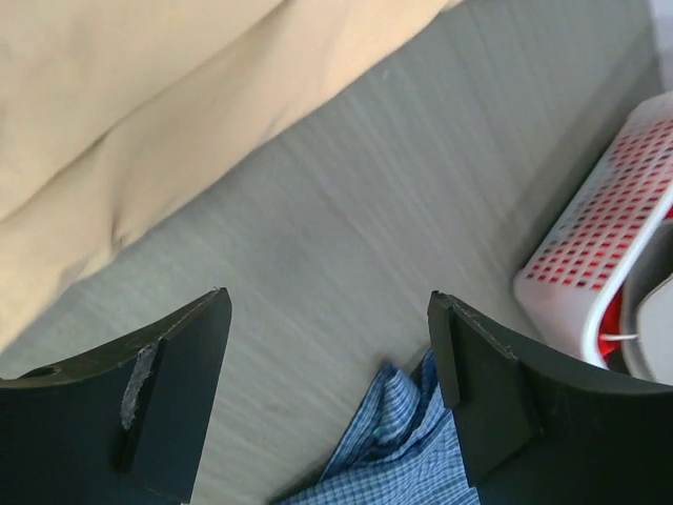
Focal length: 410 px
Q1. quick q: pixel (323, 113) under 21 in from the cam? (Y/N)
A1. Y.

Q2. Roughly how much farther back than pixel (106, 376) is pixel (368, 411)? Tell me briefly.
A2. Close to 10.8 in.

Q3. How far from the camera would you say pixel (568, 386) is? Tell me briefly.
A3. It's about 2.5 in away.

Q4. Going by depth from the camera, is pixel (115, 456) the nearer one relative to pixel (647, 72)? (Y/N)
A4. Y.

